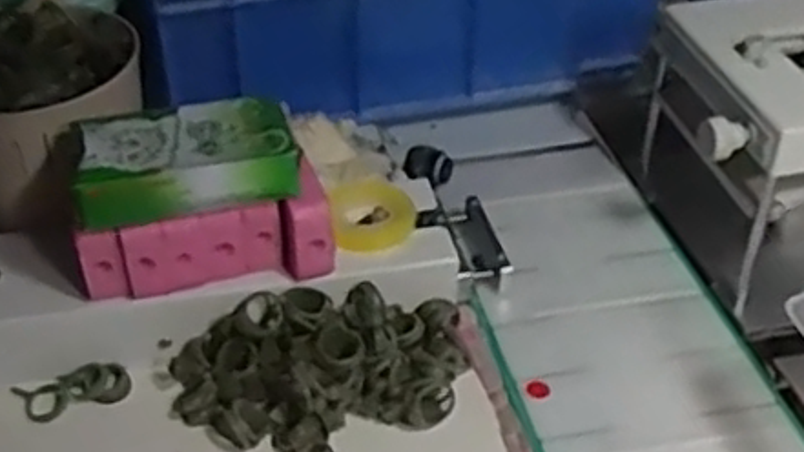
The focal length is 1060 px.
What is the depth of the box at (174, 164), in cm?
50.2
